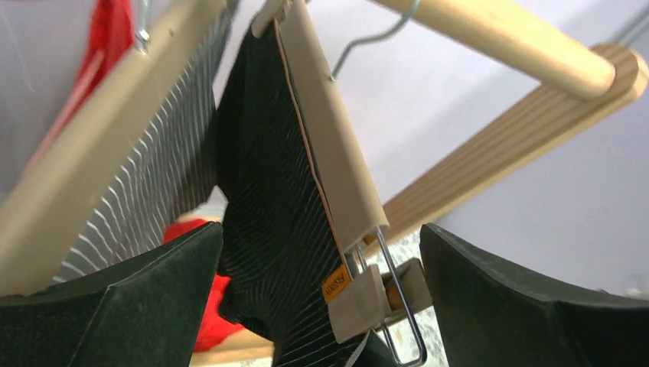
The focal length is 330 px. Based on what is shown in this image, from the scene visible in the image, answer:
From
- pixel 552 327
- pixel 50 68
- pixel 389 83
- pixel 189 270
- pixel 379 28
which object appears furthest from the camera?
pixel 389 83

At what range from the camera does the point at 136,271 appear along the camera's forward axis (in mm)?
88

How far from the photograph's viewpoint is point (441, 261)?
12.2 cm

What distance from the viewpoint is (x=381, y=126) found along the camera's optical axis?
70.1cm

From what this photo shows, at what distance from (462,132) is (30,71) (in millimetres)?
811

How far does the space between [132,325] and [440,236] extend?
103 millimetres

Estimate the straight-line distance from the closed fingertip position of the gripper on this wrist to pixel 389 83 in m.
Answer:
0.531

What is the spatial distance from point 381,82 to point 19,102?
55.0cm

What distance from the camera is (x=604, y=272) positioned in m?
0.672

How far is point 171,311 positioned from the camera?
101 mm

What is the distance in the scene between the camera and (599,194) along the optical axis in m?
0.692

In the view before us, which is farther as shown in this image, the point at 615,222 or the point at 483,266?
the point at 615,222

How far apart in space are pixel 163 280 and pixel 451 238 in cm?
9.6

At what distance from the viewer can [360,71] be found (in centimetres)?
57.8

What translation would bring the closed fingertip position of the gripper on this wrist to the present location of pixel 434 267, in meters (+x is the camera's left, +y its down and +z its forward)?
(-0.046, 0.013, -0.018)

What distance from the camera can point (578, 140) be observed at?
0.735 metres

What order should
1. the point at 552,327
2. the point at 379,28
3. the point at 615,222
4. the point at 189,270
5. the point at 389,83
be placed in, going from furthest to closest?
the point at 615,222
the point at 389,83
the point at 379,28
the point at 189,270
the point at 552,327

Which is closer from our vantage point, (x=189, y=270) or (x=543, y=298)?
(x=543, y=298)

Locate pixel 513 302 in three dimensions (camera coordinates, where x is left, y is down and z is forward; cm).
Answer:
(-4.4, 2.7, 7.6)

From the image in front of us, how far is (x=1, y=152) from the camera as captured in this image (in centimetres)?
47.7

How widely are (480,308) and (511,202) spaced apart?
2.874ft

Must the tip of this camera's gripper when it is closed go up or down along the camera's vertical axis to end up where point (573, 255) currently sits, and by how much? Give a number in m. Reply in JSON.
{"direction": "down", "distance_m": 0.135}

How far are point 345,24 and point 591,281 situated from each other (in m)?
0.723

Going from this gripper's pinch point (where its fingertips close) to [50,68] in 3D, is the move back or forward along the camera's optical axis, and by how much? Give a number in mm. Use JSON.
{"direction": "forward", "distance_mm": 270}

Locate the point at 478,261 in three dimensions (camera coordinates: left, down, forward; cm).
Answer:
(-4.5, 2.3, 9.7)

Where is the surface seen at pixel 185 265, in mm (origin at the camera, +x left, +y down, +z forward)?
(47, 27, 111)

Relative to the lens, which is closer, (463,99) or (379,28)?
(379,28)
